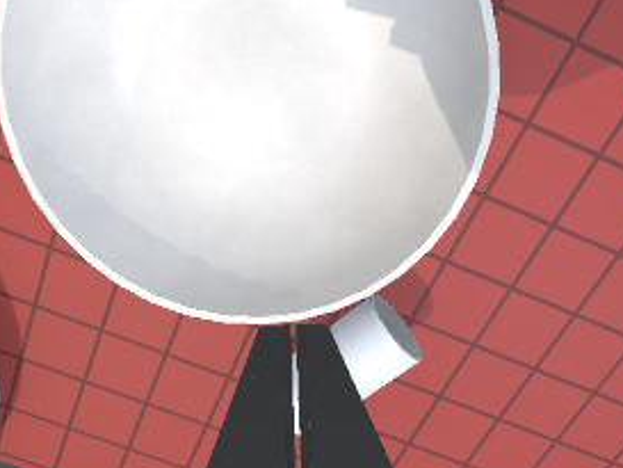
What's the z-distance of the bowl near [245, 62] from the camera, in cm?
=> 20 centimeters
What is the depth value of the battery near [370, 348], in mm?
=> 218 millimeters
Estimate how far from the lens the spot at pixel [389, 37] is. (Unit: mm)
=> 194 millimeters
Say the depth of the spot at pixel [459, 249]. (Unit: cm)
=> 24 centimeters
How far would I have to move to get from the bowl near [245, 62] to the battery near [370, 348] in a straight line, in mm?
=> 120 millimeters
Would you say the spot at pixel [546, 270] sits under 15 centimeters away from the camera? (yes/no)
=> no
